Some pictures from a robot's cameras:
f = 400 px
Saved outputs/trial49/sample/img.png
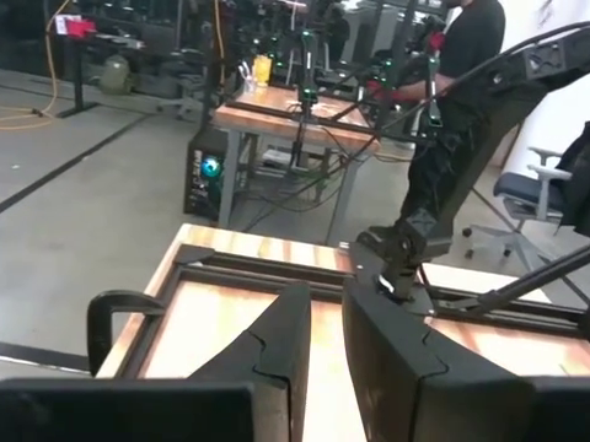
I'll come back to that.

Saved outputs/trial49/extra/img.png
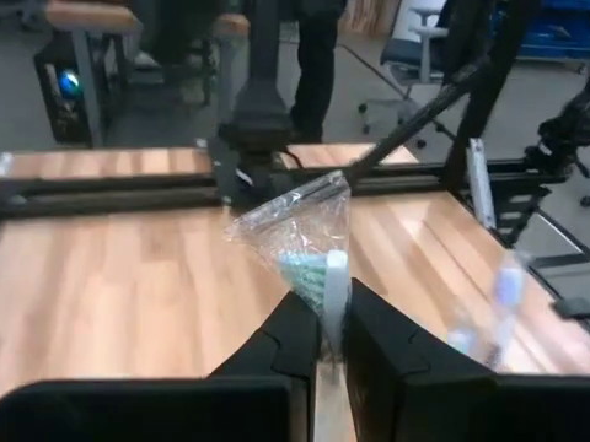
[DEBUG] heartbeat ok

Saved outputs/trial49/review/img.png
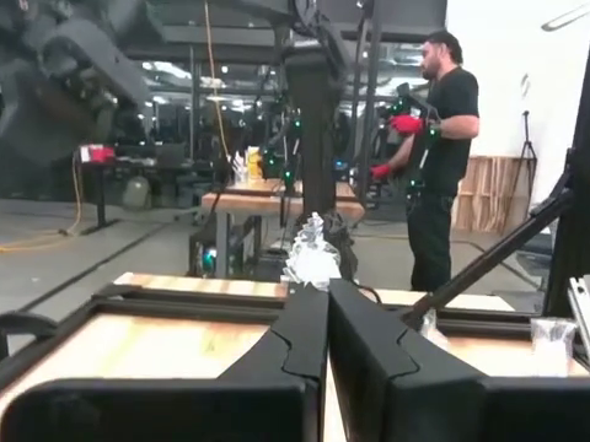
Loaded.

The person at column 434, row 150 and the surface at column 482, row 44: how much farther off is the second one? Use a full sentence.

The surface at column 482, row 44 sits deeper in the scene than the person at column 434, row 150, by 7.2 feet.

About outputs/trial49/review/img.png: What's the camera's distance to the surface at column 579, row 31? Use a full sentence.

The surface at column 579, row 31 sits 12.9 feet from the camera.

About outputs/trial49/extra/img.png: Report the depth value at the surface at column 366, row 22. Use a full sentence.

The distance between the lens and the surface at column 366, row 22 is 15.4 feet.

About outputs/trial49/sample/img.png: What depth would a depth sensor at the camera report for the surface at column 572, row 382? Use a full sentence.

The surface at column 572, row 382 lies at roughly 0.1 feet from the camera.

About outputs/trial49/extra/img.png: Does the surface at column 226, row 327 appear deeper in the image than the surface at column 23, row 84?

No.

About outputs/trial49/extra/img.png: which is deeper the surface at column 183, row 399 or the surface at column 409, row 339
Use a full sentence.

From the camera's viewpoint, the farther of the surface at column 183, row 399 and the surface at column 409, row 339 is the surface at column 409, row 339.

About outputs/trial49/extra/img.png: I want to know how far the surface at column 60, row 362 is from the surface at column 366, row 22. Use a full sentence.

distance from the surface at column 60, row 362 to the surface at column 366, row 22 is roughly 16.7 feet

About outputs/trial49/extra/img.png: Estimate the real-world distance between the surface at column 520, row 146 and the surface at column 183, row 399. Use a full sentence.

From the surface at column 520, row 146 to the surface at column 183, row 399 it is 11.4 feet.

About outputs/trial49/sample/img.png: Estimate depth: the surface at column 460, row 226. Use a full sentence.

The z-distance from the camera to the surface at column 460, row 226 is 10.4 feet.

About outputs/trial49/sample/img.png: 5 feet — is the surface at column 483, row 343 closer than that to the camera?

Yes.

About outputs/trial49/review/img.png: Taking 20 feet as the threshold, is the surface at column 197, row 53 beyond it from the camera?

No.

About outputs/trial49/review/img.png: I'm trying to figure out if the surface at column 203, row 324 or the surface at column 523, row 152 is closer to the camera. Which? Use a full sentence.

Between the surface at column 203, row 324 and the surface at column 523, row 152, the one more in the foreground is the surface at column 203, row 324.

